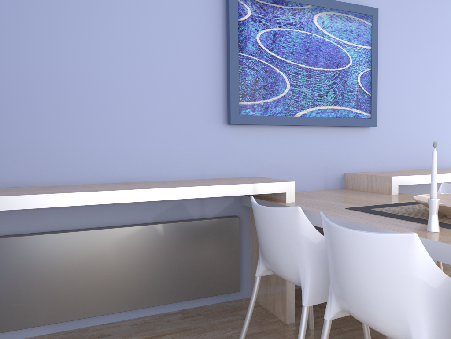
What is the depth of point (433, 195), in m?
1.44
